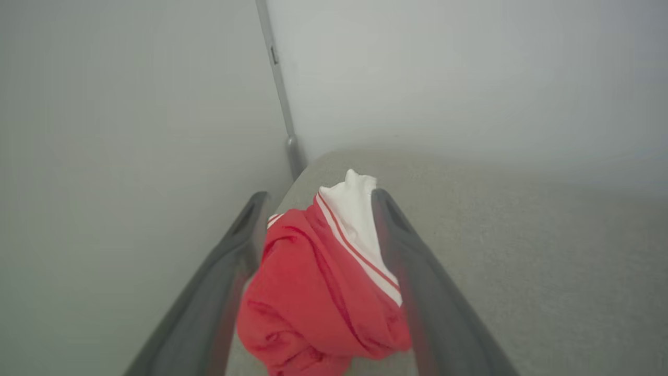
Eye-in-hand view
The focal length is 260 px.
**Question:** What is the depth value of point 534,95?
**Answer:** 428 mm

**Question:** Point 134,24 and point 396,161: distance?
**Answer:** 406 mm

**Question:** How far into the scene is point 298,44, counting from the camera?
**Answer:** 537 mm

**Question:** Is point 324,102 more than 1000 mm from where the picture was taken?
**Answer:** nope

